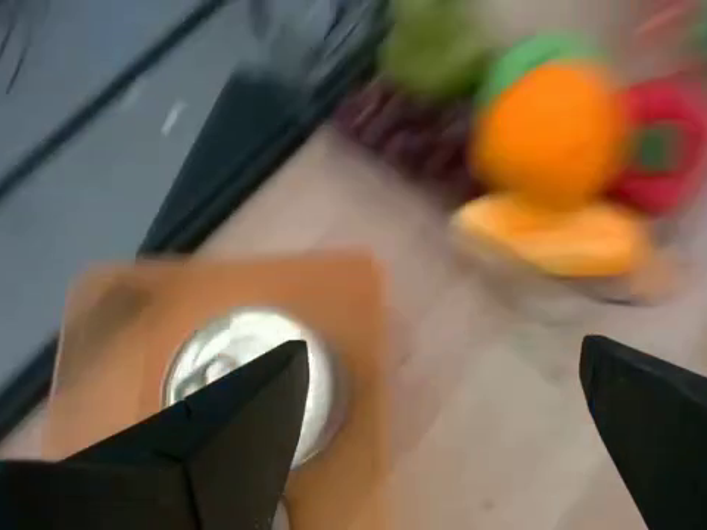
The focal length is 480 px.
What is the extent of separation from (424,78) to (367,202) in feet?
0.289

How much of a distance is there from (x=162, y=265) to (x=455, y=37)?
0.235 meters

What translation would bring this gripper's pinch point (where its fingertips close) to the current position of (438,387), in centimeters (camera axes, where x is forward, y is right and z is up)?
(18.0, 3.2, -5.5)

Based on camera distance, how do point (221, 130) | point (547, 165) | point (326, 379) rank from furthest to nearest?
1. point (221, 130)
2. point (326, 379)
3. point (547, 165)

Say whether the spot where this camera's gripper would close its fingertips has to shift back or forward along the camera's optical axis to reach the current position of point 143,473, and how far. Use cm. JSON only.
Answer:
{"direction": "back", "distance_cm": 5.5}

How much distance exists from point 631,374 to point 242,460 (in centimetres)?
6.8

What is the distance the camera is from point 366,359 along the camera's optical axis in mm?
300

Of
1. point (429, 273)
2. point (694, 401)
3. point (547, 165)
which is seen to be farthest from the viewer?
point (429, 273)

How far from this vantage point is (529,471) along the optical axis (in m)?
0.265

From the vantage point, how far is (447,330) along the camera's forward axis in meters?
0.296

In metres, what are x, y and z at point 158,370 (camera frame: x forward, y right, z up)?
(0.324, -0.127, -0.069)

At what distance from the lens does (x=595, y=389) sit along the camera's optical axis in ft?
0.311

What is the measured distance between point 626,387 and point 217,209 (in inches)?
11.87

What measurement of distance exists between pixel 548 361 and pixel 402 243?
0.119 meters

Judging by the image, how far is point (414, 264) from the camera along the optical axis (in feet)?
1.023

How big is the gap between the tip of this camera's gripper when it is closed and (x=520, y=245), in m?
0.173

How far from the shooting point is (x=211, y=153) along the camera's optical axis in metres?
0.357

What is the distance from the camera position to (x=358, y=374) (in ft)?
0.982

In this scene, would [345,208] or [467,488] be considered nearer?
[467,488]

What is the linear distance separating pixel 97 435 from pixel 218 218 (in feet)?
0.520

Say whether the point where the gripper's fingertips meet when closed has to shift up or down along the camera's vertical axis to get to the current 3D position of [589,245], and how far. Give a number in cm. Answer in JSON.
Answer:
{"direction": "up", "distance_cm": 3.1}

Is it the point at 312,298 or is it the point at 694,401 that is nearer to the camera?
the point at 694,401

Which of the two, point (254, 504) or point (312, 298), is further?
point (312, 298)

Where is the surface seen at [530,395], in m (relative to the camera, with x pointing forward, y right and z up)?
(0.276, 0.107, -0.078)

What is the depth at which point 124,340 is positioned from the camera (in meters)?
0.325

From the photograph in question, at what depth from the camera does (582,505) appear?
0.255 m

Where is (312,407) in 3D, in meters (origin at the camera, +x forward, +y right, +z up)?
(0.256, -0.021, -0.076)
